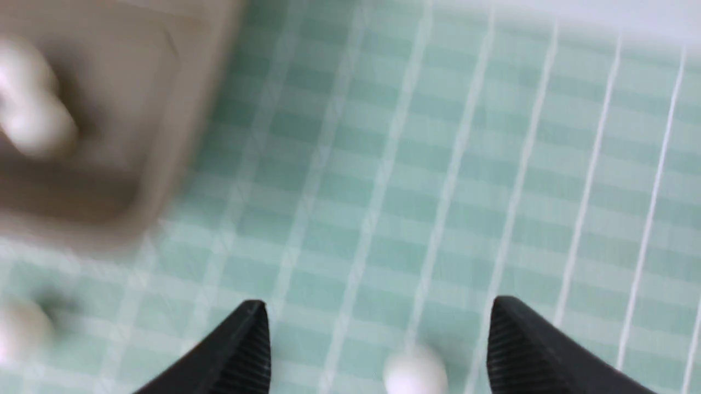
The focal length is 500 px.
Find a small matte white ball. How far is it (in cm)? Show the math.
Position in the image: (414, 372)
Edges: (384, 367), (446, 367)
Size in pixels = 446 − 384 = 62 px
Physical size ≈ 4.3 cm
Depth = focal length × physical size ÷ size in pixels = 500 × 4.3 ÷ 62 = 34.7 cm
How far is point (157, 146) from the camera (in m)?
0.365
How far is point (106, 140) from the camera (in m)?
0.365
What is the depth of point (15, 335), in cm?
31.3
